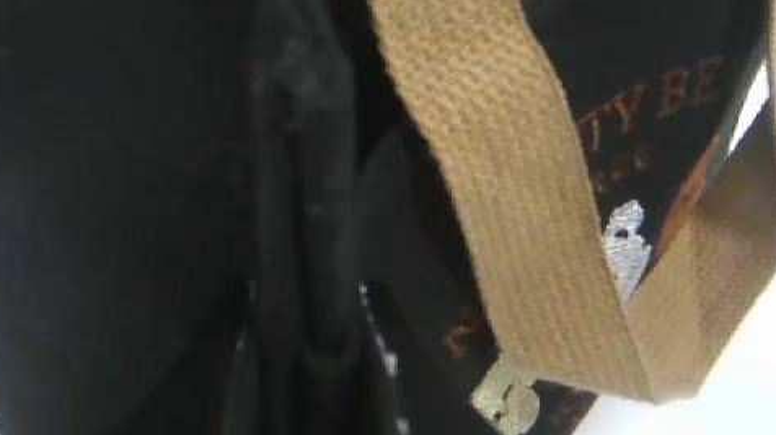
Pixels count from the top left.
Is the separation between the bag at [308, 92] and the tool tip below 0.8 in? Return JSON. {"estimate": false}
